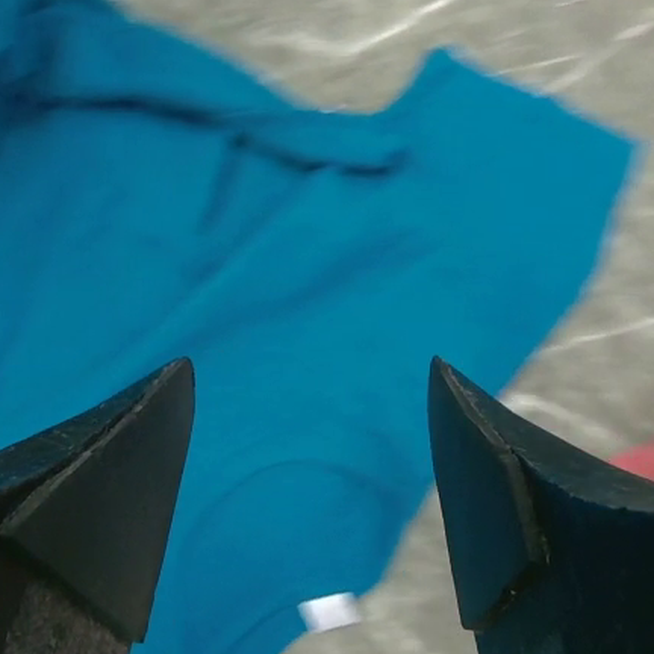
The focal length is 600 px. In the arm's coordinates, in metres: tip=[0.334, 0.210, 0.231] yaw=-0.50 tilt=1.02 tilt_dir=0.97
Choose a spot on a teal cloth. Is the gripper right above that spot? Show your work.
Teal cloth: at (77, 202)
Going straight down, the gripper lands at: (264, 380)
Gap right in the picture ≈ -0.114 m
Gap up in the picture ≈ 0.106 m
Picture right, in the arm's axes = (cos(yaw), sin(yaw)) = (cos(-0.50), sin(-0.50)) = (0.878, -0.479)
Picture up, in the arm's axes = (-sin(yaw), cos(yaw)) = (0.479, 0.878)
Move = gap right * picture right + gap up * picture up = -0.114 * (0.878, -0.479) + 0.106 * (0.479, 0.878) = (-0.049, 0.148) m
Goal = tip + move = (0.334, 0.210) + (-0.049, 0.148) = (0.285, 0.358) m
Length of the move = sqrt((-0.049)^2 + 0.148^2) = 0.156 m
Lined up (within 0.02 m)? 0.156 >= 0.02, so no
